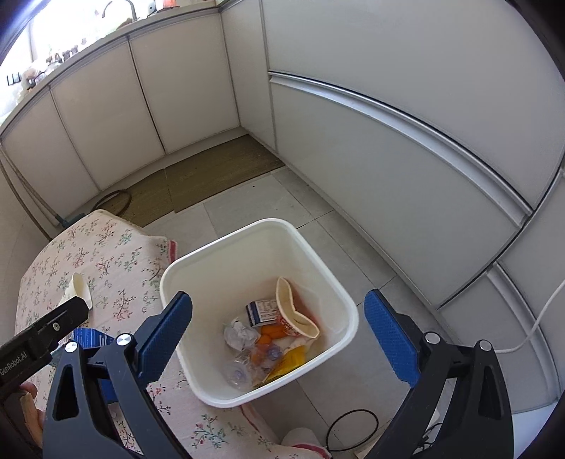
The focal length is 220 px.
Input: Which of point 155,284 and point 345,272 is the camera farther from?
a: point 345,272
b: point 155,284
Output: a
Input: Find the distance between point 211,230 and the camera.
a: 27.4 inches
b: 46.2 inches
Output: a
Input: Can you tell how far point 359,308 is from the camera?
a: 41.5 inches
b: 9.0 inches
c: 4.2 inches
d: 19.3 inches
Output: d
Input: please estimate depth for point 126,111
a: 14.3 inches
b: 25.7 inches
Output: b
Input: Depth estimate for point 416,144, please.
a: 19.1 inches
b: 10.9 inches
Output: b
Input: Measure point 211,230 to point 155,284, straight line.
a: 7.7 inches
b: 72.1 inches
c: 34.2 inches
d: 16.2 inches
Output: d
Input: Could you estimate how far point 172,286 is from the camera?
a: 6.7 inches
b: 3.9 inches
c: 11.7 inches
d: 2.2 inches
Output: c
